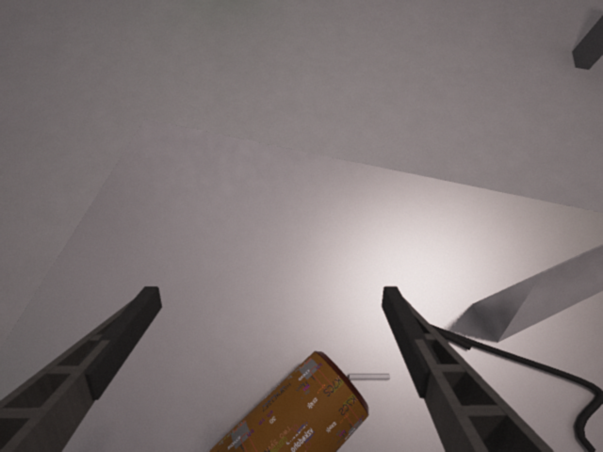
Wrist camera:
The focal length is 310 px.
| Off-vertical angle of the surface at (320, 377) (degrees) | 63 degrees |
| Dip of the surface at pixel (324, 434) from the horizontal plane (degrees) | 27 degrees |
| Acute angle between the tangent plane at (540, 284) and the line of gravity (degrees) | 22 degrees |
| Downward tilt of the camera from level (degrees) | 64 degrees |
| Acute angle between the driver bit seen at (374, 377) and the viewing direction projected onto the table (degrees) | 88 degrees |
